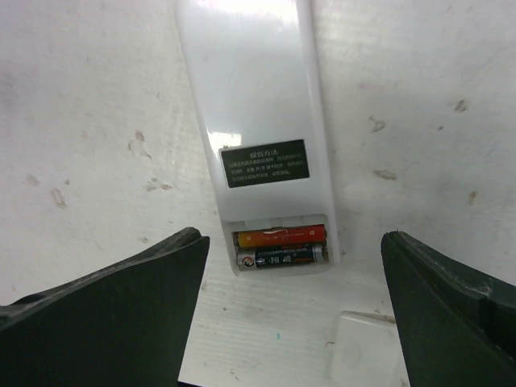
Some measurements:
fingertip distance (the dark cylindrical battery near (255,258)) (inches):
1.2
